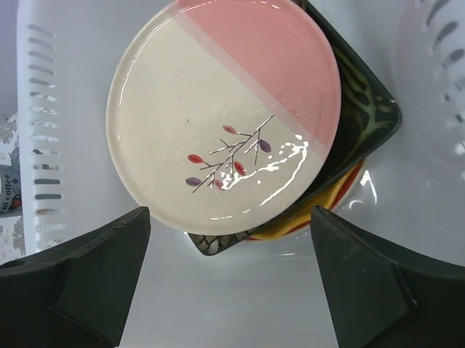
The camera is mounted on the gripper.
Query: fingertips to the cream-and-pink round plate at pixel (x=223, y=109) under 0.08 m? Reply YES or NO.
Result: NO
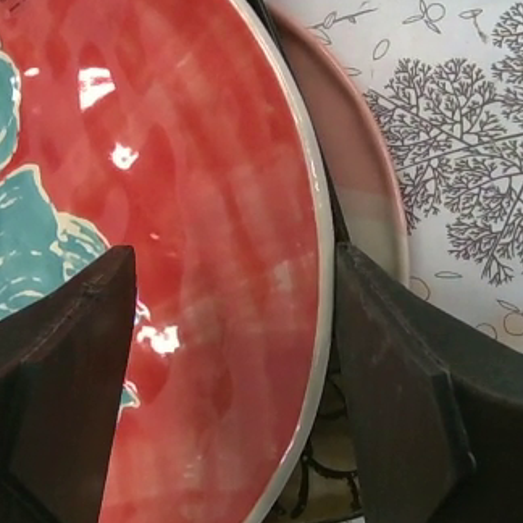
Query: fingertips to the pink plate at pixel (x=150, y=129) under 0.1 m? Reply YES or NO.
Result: YES
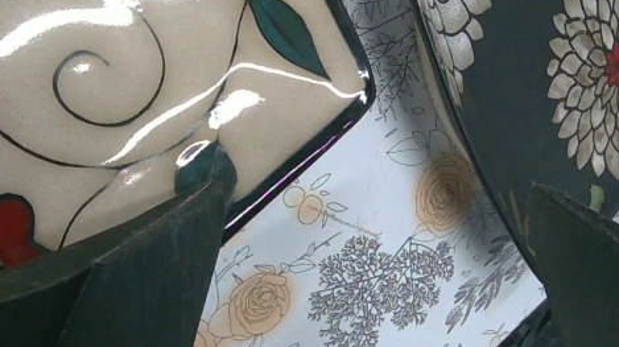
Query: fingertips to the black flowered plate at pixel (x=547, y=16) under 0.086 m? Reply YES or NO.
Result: NO
